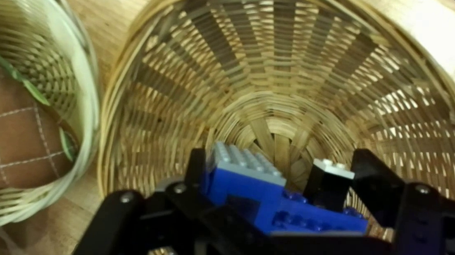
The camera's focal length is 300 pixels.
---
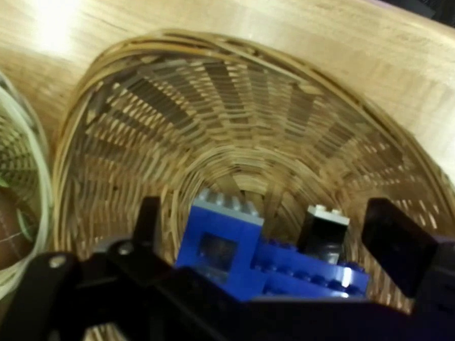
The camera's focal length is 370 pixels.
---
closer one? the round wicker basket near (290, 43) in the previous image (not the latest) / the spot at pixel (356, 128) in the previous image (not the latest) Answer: The round wicker basket near (290, 43) in the previous image (not the latest) is nearer the lens.
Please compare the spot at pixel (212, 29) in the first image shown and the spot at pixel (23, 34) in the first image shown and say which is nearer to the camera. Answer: Should be the spot at pixel (212, 29) in the first image shown.
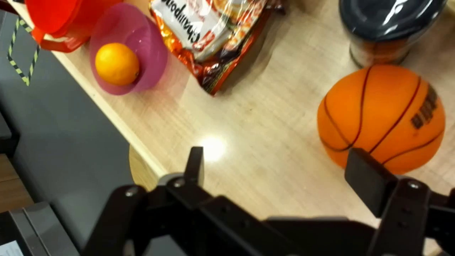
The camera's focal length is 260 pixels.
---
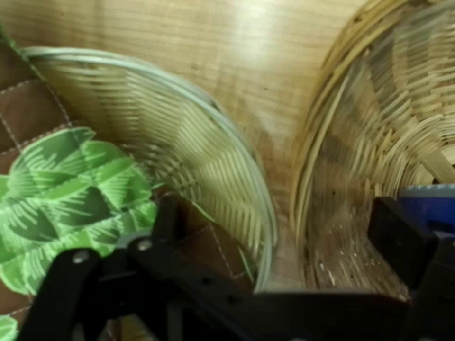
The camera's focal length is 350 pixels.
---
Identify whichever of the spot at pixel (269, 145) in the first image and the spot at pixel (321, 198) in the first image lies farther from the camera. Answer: The spot at pixel (269, 145) in the first image, I'd say.
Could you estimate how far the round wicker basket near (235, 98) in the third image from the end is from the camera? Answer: Close to 17.8 centimetres.
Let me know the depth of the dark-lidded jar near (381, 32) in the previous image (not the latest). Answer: 13.8 centimetres.
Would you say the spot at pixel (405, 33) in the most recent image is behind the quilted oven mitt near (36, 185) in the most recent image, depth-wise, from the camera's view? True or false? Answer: true
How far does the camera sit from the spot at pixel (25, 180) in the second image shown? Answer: Close to 22.6 centimetres.
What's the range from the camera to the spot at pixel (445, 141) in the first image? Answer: It's about 13.9 centimetres away.
